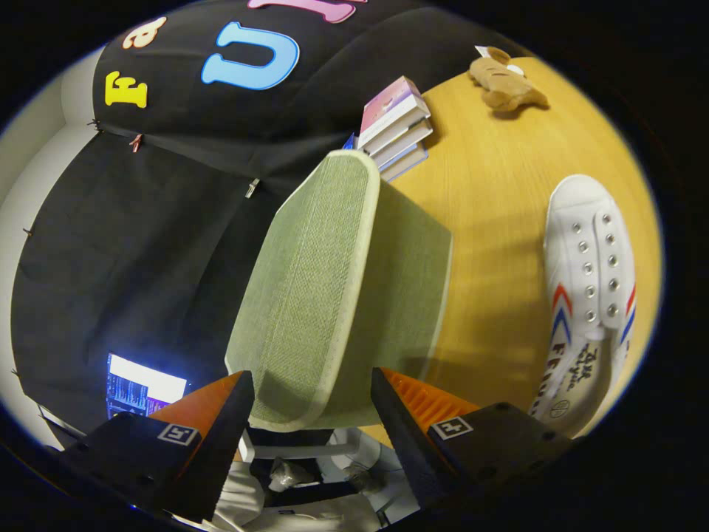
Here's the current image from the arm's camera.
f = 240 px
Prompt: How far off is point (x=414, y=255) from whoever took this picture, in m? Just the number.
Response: 0.219

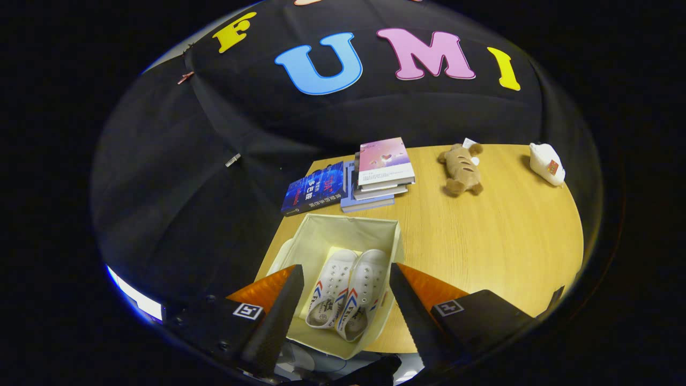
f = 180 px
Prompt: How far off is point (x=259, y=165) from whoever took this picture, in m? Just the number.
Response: 0.935

